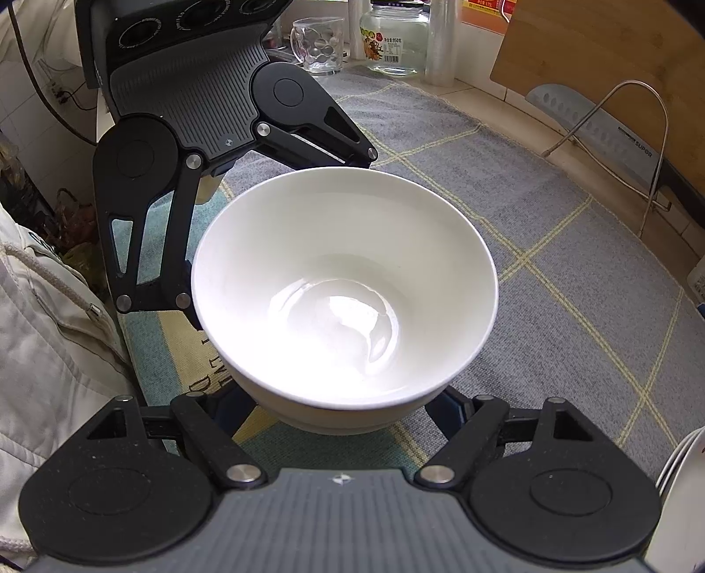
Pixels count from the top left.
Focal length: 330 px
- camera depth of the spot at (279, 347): 13.1 centimeters.
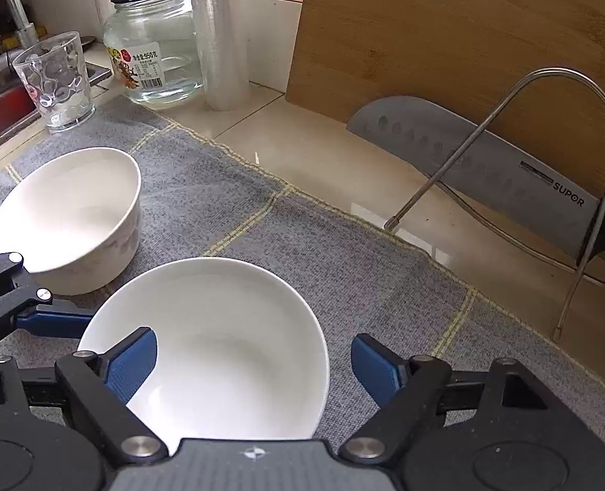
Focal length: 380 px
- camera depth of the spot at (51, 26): 60.8 centimeters.
